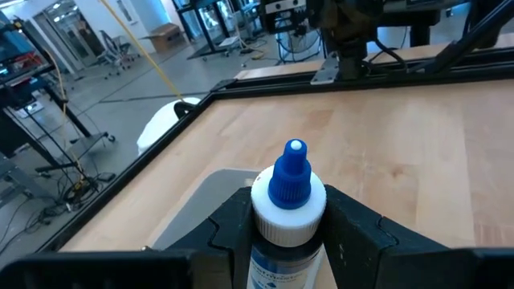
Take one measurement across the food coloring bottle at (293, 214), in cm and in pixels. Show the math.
Actual span ≈ 2.2 cm
Edge pixels: (255, 213), (321, 215)
Span in pixels = √((321 − 255)² + (215 − 213)²) = 66 px
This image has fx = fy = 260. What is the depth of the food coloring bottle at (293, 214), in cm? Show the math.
Distance = focal length × actual span / span in pixels = 260 × 2.2 / 66 = 8.7 cm
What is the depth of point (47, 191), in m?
2.550
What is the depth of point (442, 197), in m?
0.278
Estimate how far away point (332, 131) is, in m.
0.434
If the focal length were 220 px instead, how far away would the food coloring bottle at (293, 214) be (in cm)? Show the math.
Distance = focal length × actual span / span in pixels = 220 × 2.2 / 66 = 7.3 cm
